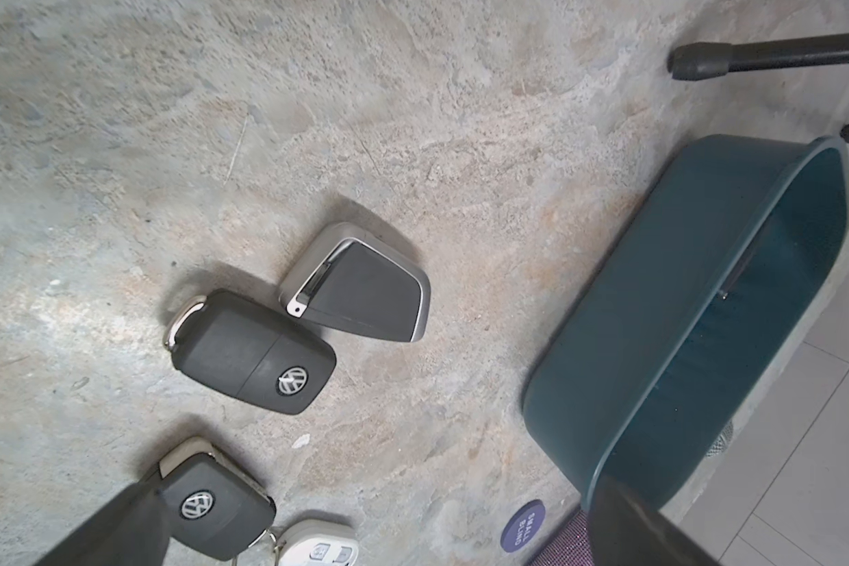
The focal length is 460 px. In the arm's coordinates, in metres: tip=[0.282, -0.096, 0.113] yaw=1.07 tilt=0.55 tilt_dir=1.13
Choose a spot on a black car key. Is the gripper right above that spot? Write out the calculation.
Black car key: at (244, 349)
Going straight down, the gripper lands at: (246, 287)
Offset right in the picture ≈ -0.005 m
Offset up in the picture ≈ -0.019 m
Picture right, in the arm's axes = (cos(yaw), sin(yaw)) = (cos(1.07), sin(1.07)) = (0.480, 0.877)
Picture up, in the arm's axes = (-sin(yaw), cos(yaw)) = (-0.877, 0.480)
Move = offset right × picture right + offset up × picture up = -0.005 × (0.480, 0.877) + (-0.019) × (-0.877, 0.480) = (0.014, -0.014) m
Goal = tip + move = (0.282, -0.096) + (0.014, -0.014) = (0.296, -0.110) m
Distance to move = √(0.014² + (-0.014)²) = 0.01980 m
Lined up (within 0.02 m)? 0.01980 < 0.02, so yes
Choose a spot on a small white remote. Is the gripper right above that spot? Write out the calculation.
Small white remote: at (318, 557)
Going straight down, the gripper lands at: (246, 287)
Offset right in the picture ≈ 0.017 m
Offset up in the picture ≈ -0.157 m
Picture right, in the arm's axes = (cos(yaw), sin(yaw)) = (cos(1.07), sin(1.07)) = (0.480, 0.877)
Picture up, in the arm's axes = (-sin(yaw), cos(yaw)) = (-0.877, 0.480)
Move = offset right × picture right + offset up × picture up = 0.017 × (0.480, 0.877) + (-0.157) × (-0.877, 0.480) = (0.146, -0.060) m
Goal = tip + move = (0.282, -0.096) + (0.146, -0.060) = (0.428, -0.156) m
Distance to move = √(0.146² + (-0.060)²) = 0.158 m
Lined up (within 0.02 m)? 0.158 ≥ 0.02, so no
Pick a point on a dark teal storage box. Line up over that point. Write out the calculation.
Dark teal storage box: at (710, 277)
Going straight down, the gripper lands at: (246, 287)
Offset right in the picture ≈ 0.218 m
Offset up in the picture ≈ -0.031 m, after correcting for the viewing angle (in raw pixels, the point is above the landing spot)
Picture right, in the arm's axes = (cos(yaw), sin(yaw)) = (cos(1.07), sin(1.07)) = (0.480, 0.877)
Picture up, in the arm's axes = (-sin(yaw), cos(yaw)) = (-0.877, 0.480)
Move = offset right × picture right + offset up × picture up = 0.218 × (0.480, 0.877) + (-0.031) × (-0.877, 0.480) = (0.132, 0.176) m
Goal = tip + move = (0.282, -0.096) + (0.132, 0.176) = (0.414, 0.080) m
Distance to move = √(0.132² + 0.176²) = 0.220 m
Already lined up (within 0.02 m)? 0.220 ≥ 0.02, so no
